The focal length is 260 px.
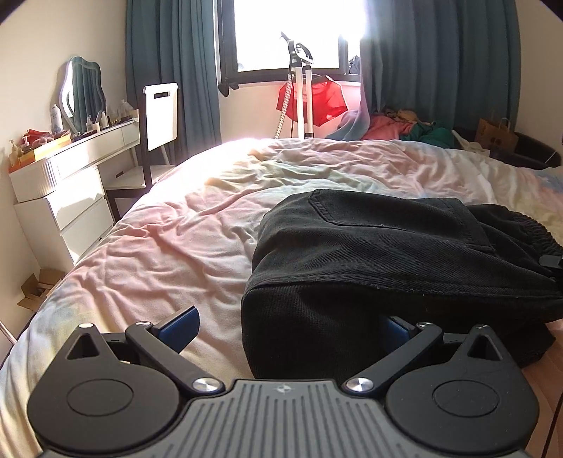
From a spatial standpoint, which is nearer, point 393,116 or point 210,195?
point 210,195

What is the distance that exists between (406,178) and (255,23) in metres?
1.834

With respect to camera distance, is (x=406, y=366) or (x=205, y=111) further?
(x=205, y=111)

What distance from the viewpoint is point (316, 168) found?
59.2 centimetres

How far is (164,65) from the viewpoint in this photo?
147.9 centimetres

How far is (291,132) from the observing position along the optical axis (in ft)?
4.706

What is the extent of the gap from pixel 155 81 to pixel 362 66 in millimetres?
1503

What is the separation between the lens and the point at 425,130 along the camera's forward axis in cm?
125.6

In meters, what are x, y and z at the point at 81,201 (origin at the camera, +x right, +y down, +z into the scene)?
(-0.959, -0.208, 0.960)

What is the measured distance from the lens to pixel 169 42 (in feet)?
4.499

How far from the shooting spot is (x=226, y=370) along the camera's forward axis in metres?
0.203

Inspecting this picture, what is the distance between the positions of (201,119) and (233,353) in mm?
1867

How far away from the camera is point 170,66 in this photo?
1.488 m

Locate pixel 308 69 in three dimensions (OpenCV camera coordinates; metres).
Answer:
(0.136, -0.983, 1.229)

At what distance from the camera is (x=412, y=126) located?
1.334 m

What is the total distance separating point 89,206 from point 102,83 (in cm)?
106.3

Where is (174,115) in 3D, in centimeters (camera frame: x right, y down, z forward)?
(-65.1, -77.4, 132.7)

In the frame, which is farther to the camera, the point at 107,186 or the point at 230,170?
the point at 107,186

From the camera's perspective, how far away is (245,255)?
342 mm

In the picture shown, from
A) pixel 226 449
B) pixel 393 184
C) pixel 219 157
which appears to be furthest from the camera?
pixel 219 157

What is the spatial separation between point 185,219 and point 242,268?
16.0cm

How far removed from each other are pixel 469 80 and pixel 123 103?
253.2 centimetres

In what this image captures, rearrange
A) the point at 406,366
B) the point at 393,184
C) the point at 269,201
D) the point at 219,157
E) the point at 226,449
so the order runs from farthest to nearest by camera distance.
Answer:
the point at 219,157 > the point at 393,184 > the point at 269,201 > the point at 406,366 > the point at 226,449
